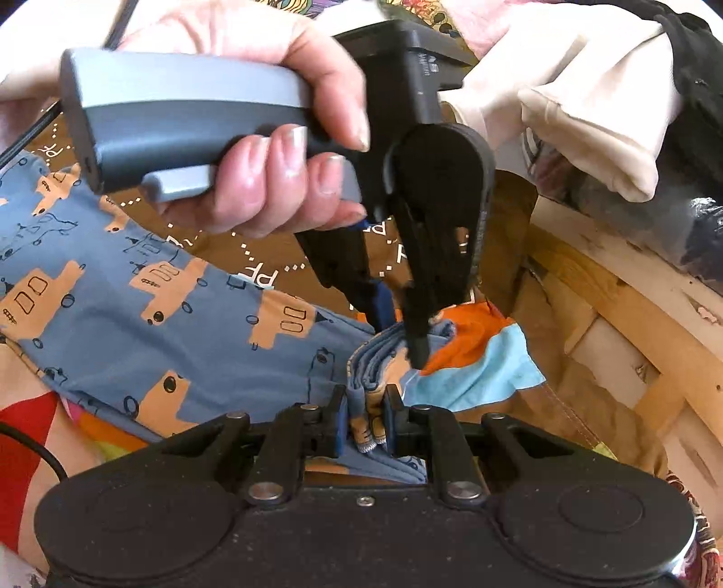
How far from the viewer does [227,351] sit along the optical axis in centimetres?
19.1

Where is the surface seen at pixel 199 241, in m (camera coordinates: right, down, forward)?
(-0.155, -0.066, 0.285)

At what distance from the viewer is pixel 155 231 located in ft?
0.881

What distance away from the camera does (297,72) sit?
0.342ft

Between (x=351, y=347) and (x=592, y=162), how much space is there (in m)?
0.326

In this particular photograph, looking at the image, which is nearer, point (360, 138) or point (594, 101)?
point (360, 138)

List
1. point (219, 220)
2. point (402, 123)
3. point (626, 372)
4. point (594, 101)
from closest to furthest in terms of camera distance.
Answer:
point (219, 220) → point (402, 123) → point (594, 101) → point (626, 372)

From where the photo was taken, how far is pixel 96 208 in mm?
241

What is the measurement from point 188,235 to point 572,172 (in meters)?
0.572

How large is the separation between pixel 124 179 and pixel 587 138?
1.136 ft

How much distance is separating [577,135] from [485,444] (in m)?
0.315

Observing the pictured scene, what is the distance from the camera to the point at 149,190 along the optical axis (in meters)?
0.078

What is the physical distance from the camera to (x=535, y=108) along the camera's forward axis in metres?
0.267

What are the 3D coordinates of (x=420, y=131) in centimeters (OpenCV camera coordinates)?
(2.4, -8.0, 13.4)

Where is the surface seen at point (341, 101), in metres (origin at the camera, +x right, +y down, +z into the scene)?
(-0.009, -0.076, 0.105)

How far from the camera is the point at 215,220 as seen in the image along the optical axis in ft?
0.330

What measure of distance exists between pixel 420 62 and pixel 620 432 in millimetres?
232

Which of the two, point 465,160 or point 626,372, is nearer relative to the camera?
point 465,160

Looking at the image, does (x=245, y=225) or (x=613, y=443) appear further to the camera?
(x=613, y=443)

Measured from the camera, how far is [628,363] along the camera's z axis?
320mm

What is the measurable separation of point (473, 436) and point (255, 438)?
59mm

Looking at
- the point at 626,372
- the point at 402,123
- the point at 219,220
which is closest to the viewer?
the point at 219,220

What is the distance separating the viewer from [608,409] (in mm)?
179
